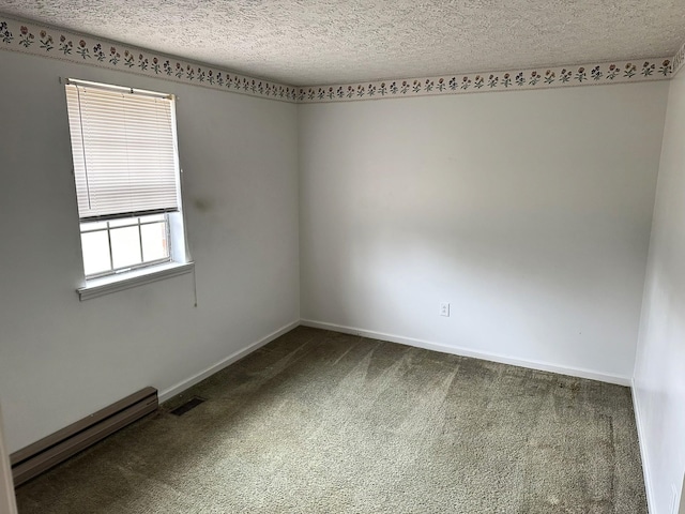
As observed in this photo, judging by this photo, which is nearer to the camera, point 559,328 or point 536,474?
point 536,474

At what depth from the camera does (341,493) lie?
2.27 metres

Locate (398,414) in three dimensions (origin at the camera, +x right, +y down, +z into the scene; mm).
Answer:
(360, 1012, 2969)

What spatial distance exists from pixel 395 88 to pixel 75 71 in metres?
2.27

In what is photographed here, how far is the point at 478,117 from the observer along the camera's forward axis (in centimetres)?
349

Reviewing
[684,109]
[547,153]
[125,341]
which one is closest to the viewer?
[684,109]

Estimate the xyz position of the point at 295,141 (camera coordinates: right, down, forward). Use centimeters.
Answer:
(-42, -105, 421)

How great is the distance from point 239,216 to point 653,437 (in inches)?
116

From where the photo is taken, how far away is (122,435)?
2.70 metres

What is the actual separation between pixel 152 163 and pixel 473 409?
2587 millimetres

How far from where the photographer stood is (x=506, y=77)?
132 inches

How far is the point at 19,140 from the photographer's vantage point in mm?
2189

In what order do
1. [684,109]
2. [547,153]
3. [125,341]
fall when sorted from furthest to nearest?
1. [547,153]
2. [125,341]
3. [684,109]

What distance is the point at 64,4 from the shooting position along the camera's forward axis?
6.20 feet

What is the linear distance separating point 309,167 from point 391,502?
9.47 ft

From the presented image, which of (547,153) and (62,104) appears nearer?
(62,104)

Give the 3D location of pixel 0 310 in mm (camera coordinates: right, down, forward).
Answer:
(-1622, 251, 2195)

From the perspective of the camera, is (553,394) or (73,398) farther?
(553,394)

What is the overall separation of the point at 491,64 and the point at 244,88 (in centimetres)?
178

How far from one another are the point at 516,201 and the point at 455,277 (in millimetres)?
767

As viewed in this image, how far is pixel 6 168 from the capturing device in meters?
2.15

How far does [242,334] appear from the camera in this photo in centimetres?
379

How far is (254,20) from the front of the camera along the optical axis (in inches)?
82.0
